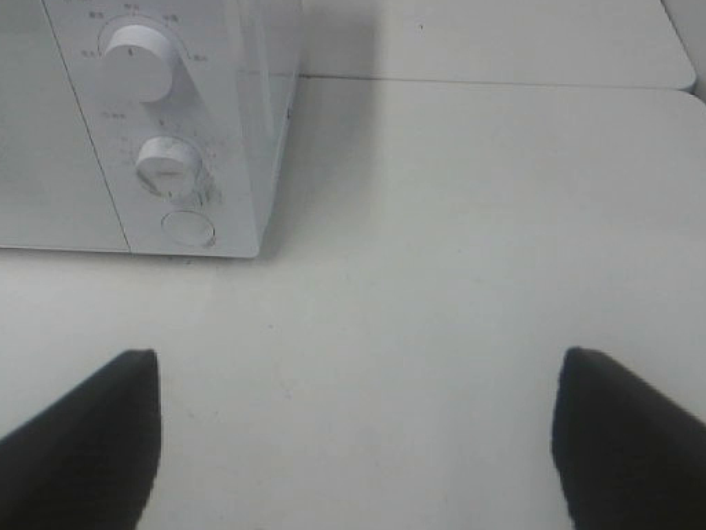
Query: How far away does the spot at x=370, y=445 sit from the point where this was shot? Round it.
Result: About 42 centimeters.
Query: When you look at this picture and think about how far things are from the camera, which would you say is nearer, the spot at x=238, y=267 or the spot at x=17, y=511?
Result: The spot at x=17, y=511.
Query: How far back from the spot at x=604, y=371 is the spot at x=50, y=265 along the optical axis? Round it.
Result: About 40 centimeters.
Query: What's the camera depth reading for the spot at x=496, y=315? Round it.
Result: About 48 centimeters.
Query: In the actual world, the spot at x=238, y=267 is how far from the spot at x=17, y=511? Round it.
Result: About 44 centimeters.
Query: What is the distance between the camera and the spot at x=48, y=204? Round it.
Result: About 46 centimeters.
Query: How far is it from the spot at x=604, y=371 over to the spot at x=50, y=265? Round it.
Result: About 48 centimeters.
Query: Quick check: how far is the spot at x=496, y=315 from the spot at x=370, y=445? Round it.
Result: About 13 centimeters.
